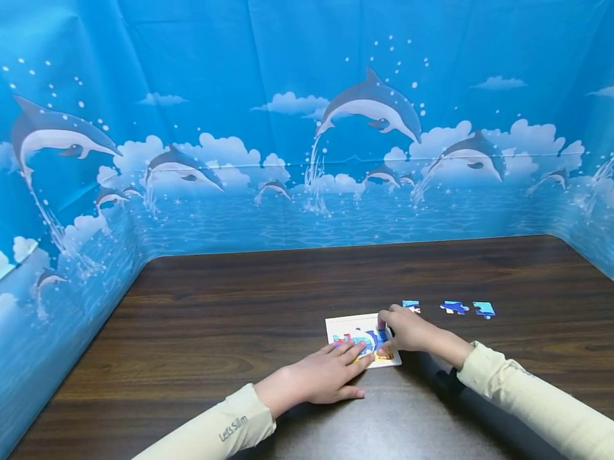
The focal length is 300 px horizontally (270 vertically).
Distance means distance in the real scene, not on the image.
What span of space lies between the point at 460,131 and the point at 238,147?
16.75 inches

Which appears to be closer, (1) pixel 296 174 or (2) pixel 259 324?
(2) pixel 259 324

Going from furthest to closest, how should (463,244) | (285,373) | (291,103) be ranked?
(463,244) > (291,103) > (285,373)

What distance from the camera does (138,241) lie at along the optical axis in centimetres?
72.0

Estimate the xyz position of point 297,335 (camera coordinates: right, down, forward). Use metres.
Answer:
(-0.017, 0.209, 0.540)

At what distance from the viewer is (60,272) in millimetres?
492

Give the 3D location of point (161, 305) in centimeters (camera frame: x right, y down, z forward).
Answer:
(-30.2, 17.5, 63.8)

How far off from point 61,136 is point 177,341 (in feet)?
1.424

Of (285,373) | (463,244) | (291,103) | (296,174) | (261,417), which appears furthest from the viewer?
(463,244)

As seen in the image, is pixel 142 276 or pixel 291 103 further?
pixel 142 276

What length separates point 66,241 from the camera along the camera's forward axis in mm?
523

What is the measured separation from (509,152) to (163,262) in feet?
2.720

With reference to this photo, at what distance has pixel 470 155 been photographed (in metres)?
0.591

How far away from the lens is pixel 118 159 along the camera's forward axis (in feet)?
2.045

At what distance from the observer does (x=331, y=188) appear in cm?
64.6

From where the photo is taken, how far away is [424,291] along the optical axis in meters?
0.592

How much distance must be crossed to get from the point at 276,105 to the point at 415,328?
47.3 cm

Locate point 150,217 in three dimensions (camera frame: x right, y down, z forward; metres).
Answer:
(-0.361, -0.033, 0.710)

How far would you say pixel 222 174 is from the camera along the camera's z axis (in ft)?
2.088

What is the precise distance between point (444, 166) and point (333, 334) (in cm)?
42.6

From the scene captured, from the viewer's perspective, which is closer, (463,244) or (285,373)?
(285,373)

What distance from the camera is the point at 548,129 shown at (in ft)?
1.792

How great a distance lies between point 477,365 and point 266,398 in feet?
0.817
